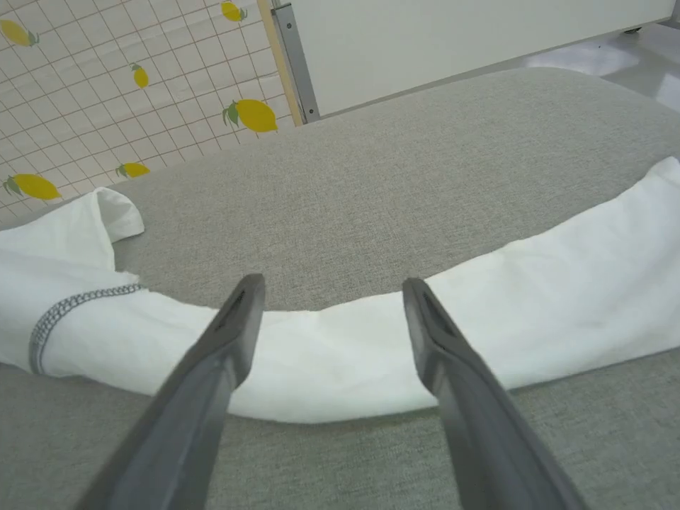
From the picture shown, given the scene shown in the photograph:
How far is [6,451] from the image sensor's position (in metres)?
0.161

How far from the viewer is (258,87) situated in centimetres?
77.3

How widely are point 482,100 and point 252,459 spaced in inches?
13.37

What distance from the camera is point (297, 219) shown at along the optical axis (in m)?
0.244

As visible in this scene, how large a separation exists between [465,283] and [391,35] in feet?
3.062

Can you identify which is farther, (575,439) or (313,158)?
(313,158)

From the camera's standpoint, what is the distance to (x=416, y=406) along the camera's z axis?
0.491ft

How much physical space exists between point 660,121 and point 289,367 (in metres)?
0.321

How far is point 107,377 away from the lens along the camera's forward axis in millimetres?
168

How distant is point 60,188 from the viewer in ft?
2.757

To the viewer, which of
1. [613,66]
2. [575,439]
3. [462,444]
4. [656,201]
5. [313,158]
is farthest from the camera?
[613,66]

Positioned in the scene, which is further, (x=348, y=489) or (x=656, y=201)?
(x=656, y=201)

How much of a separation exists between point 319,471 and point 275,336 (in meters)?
0.061

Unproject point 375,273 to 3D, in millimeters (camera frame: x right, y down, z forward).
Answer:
(20, 11, 197)

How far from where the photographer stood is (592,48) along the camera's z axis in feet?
3.792

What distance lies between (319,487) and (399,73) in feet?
3.429

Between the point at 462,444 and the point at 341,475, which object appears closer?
the point at 462,444

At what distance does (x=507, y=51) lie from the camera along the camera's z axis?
991 mm

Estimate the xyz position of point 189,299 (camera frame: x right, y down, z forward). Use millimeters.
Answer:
(-93, 28, 210)

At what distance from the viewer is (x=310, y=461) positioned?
14.3cm

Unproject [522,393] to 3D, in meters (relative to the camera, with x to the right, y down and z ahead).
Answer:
(0.077, 0.059, 0.150)

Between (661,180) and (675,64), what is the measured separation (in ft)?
3.945

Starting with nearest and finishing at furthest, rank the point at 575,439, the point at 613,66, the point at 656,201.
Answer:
the point at 575,439 → the point at 656,201 → the point at 613,66
